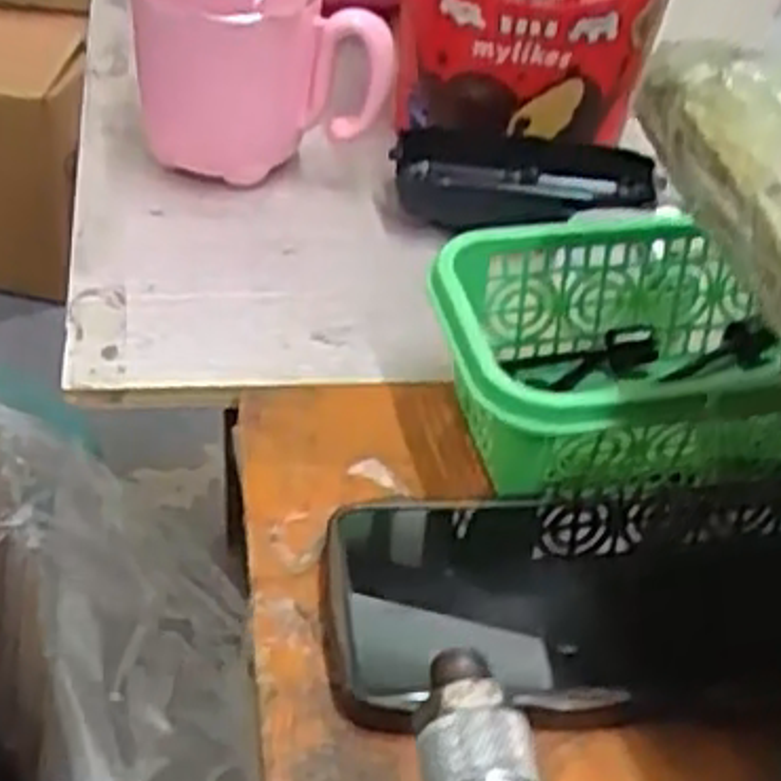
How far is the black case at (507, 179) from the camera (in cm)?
53.0
